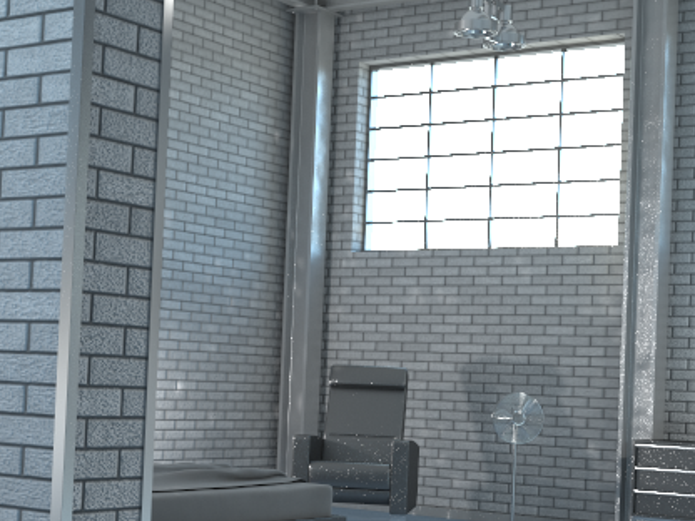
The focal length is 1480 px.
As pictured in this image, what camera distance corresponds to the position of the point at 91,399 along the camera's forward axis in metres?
3.37

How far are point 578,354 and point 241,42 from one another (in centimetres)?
346

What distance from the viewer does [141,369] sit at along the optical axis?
352 cm

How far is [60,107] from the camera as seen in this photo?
3.39 meters

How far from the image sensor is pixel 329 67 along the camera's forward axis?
11.8 m

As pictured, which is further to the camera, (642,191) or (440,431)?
(440,431)

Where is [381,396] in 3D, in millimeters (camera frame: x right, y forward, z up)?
(233, 10157, -936)

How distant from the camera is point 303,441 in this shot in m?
9.48

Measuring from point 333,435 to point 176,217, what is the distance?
1.97 meters

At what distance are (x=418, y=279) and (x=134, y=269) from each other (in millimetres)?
7874

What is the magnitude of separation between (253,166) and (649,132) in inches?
119

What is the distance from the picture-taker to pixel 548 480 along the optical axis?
10571mm

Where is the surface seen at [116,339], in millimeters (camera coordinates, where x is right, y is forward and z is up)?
(-542, 3443, -186)

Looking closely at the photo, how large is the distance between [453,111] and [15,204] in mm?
8283

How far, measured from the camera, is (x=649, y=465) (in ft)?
31.6

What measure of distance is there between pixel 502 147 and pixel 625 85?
1113 mm

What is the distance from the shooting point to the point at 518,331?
10.8 m

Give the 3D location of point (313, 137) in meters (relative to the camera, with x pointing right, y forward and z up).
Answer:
(-0.27, 11.59, 0.95)

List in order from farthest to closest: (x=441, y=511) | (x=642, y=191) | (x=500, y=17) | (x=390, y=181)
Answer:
1. (x=390, y=181)
2. (x=441, y=511)
3. (x=642, y=191)
4. (x=500, y=17)

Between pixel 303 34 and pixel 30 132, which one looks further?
pixel 303 34

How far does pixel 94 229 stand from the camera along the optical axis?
3.39 metres

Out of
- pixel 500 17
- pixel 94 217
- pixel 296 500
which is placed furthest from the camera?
pixel 500 17
